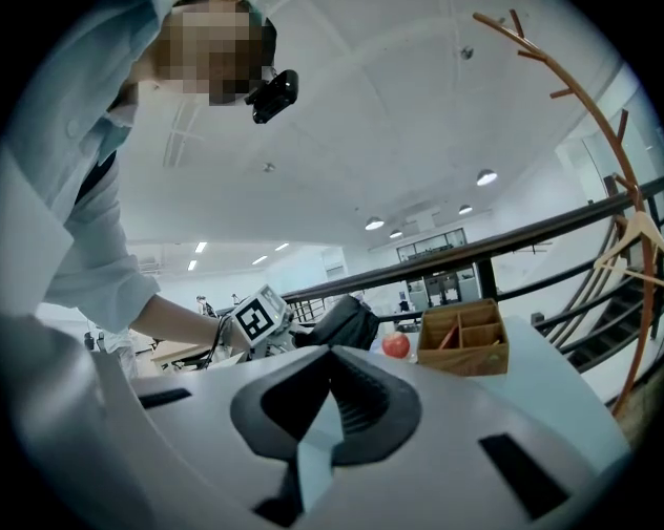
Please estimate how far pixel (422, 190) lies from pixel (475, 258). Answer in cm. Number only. 580.9
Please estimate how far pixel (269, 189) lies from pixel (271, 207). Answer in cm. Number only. 41.2
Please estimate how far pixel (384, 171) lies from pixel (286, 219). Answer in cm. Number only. 286.6
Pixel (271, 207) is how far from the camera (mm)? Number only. 3292
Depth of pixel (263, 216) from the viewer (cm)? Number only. 315.7
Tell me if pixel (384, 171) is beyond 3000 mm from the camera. yes
